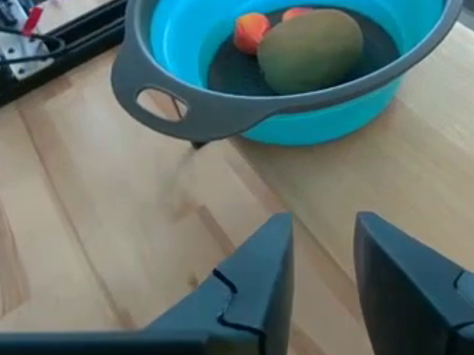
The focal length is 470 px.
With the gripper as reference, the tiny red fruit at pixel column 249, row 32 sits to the left.
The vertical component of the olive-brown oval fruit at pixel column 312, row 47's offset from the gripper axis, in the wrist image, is 19 mm up.
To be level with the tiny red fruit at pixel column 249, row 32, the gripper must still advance 252 mm.
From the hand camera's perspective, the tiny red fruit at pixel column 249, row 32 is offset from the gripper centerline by 24 mm up.
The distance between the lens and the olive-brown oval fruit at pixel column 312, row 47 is 288 mm.
